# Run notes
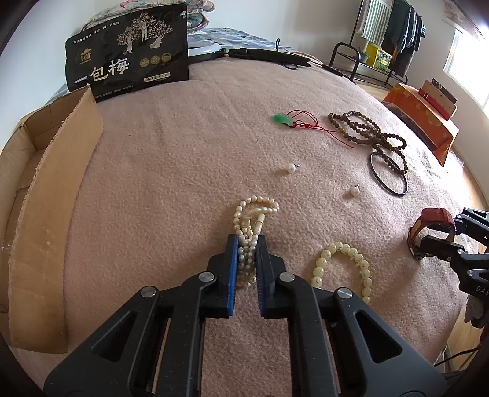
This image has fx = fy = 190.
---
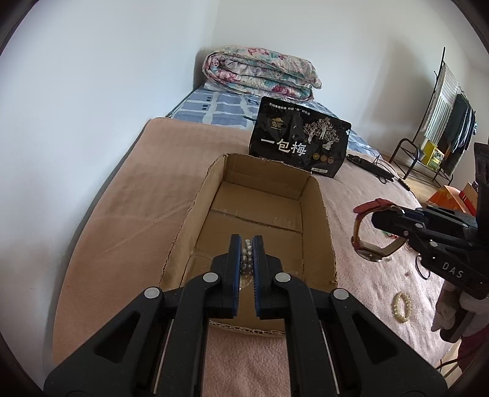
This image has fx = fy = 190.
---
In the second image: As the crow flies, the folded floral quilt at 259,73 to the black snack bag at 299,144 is 0.81 meters.
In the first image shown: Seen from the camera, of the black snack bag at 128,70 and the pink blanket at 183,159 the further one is the black snack bag.
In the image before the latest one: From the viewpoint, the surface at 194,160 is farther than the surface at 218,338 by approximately 0.08 meters.
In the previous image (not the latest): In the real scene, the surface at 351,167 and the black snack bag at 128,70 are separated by 0.36 meters, point to point.
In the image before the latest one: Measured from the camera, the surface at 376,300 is 0.10 meters away.
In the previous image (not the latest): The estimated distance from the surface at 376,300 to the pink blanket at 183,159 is 0.21 meters.
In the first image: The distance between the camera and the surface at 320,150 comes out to 0.19 meters.
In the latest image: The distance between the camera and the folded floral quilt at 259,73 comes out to 0.96 meters.
